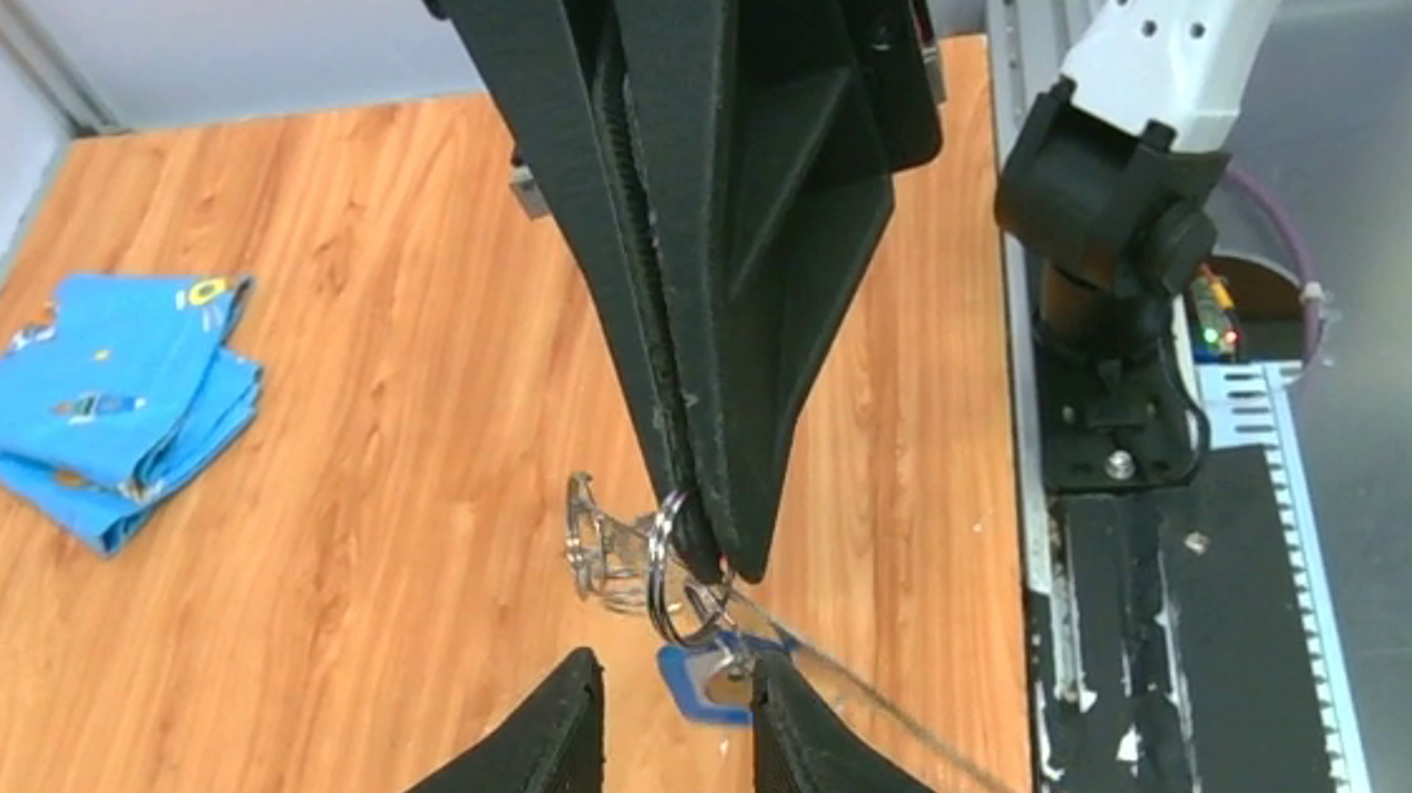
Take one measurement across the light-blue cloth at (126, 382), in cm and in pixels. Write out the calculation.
Physical size ≈ 18.6 cm
Endpoints: (22, 494), (224, 279)
Size in the image = √((224 - 22)² + (494 - 279)²) = 295 px
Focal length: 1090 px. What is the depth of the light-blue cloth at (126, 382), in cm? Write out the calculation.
Distance from the camera = focal length · physical size / size in the image = 1090 · 18.6 / 295 = 68.7 cm
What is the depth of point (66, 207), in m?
0.825
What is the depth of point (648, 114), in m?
0.136
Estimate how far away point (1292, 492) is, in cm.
51.0
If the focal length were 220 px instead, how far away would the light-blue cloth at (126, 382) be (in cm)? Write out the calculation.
Distance from the camera = focal length · physical size / size in the image = 220 · 18.6 / 295 = 13.9 cm
